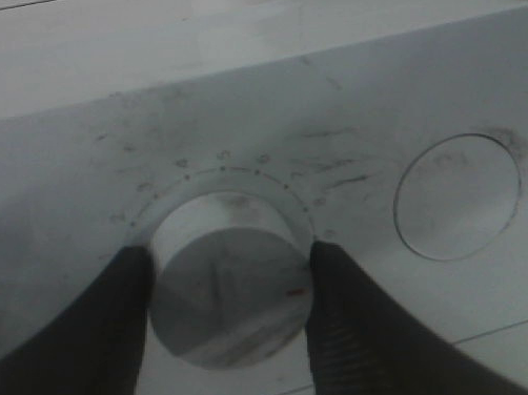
Question: Determine the physical width of the round button at (458, 195).
Answer: 3 cm.

Question: At what distance from the camera does the round button at (458, 195) appear?
Answer: 14 cm.

